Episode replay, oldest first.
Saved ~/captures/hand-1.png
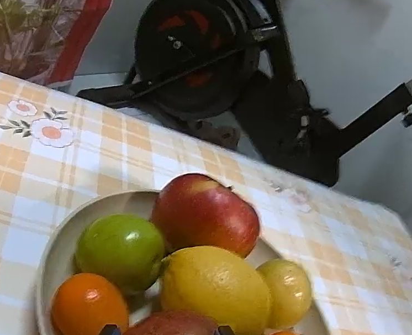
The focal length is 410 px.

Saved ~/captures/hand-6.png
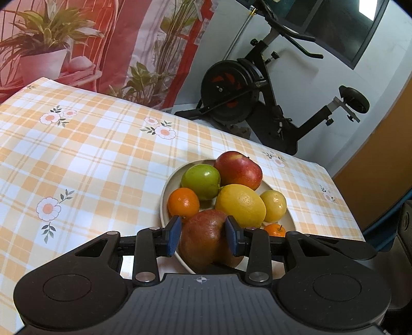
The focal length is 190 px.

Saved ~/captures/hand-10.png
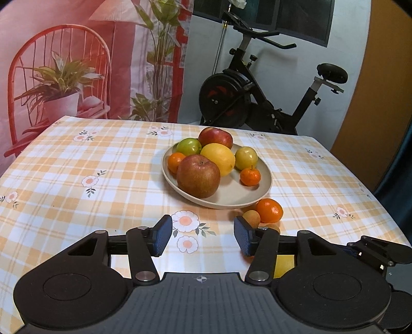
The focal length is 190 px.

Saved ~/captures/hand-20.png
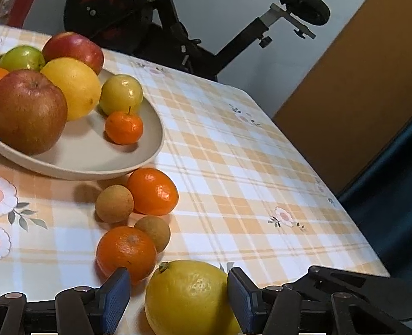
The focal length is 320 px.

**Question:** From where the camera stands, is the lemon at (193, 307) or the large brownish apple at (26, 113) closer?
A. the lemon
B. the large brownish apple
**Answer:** A

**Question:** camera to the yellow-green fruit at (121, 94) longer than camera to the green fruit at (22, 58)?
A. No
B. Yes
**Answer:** B

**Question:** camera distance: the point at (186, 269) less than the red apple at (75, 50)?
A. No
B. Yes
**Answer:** B

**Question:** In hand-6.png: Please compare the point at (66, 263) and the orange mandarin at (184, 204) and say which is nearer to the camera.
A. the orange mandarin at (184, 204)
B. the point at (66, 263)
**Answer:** B

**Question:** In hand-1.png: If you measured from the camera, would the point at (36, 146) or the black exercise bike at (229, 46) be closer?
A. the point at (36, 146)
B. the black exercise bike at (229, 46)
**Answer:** A

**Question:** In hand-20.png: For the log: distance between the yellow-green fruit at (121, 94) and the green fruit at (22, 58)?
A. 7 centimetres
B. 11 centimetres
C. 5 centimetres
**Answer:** B

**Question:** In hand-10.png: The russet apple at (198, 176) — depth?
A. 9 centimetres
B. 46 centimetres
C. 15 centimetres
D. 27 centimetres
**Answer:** D

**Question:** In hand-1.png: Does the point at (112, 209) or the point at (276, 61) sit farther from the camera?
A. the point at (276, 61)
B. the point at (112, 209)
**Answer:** A

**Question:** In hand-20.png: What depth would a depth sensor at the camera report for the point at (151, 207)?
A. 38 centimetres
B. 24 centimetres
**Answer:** B

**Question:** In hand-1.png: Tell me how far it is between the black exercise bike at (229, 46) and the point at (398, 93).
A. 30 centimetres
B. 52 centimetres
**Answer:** B

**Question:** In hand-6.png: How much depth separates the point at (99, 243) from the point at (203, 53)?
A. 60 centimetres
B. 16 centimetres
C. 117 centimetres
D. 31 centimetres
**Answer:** C

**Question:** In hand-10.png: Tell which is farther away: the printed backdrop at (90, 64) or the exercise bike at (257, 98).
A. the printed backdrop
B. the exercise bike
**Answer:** B

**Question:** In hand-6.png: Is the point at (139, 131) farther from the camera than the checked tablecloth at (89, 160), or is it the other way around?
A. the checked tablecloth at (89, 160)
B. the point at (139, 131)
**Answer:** B

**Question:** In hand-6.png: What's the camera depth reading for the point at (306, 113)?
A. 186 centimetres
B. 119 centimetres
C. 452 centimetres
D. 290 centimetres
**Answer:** B

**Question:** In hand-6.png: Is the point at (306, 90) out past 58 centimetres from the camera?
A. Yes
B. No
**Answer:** A

